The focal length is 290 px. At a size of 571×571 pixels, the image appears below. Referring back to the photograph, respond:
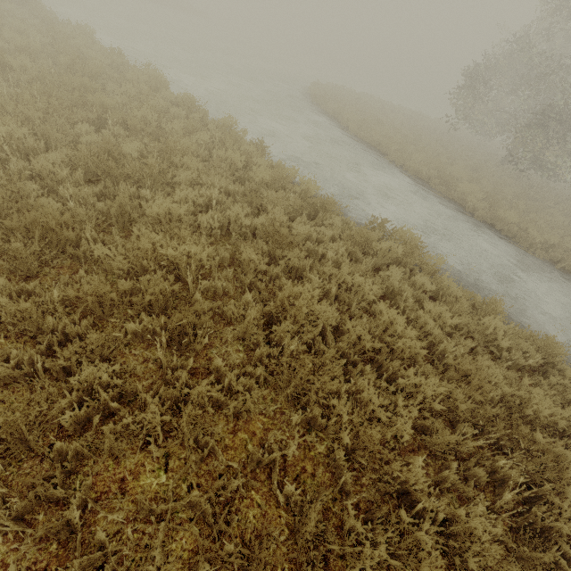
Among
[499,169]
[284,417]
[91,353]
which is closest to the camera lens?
[91,353]

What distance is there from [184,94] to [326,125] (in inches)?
335

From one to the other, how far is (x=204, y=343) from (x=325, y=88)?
24246mm

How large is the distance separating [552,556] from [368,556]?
1912 millimetres

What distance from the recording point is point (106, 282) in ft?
12.6

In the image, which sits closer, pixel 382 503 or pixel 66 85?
pixel 382 503

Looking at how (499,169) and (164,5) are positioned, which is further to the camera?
(164,5)

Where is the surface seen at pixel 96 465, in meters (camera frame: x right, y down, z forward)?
(-1.47, 1.40, 2.22)

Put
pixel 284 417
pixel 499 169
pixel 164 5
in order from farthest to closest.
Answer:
pixel 164 5 → pixel 499 169 → pixel 284 417

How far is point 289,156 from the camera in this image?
10.0 m

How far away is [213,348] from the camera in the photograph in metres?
3.61

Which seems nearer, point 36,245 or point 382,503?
point 382,503

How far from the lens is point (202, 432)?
8.91 ft

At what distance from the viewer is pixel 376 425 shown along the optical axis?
3.25 m

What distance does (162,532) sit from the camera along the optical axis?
213 centimetres

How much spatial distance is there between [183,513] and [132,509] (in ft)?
1.34

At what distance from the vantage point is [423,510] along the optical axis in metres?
2.91

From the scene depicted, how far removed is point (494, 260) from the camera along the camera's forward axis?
888cm

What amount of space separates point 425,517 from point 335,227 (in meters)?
5.07

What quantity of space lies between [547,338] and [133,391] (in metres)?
6.50

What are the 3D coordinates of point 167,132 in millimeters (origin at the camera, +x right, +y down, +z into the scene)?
(-2989, -3869, 7219)

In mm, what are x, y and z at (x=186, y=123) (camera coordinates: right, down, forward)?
(-2625, -4312, 7602)

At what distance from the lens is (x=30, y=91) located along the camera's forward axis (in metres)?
6.03
